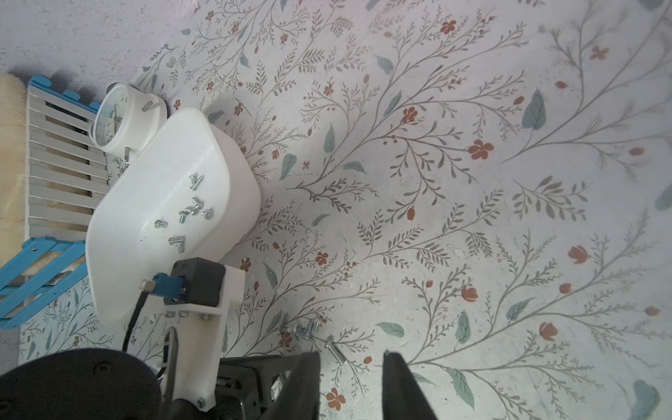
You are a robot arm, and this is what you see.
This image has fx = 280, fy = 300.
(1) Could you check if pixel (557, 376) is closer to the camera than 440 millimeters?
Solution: yes
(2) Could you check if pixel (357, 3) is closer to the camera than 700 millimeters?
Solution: yes
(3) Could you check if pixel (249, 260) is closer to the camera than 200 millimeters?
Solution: no
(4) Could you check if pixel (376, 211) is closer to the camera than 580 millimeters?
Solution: yes
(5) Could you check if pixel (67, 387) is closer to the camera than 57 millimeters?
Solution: no
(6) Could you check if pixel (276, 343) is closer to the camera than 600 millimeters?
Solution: yes
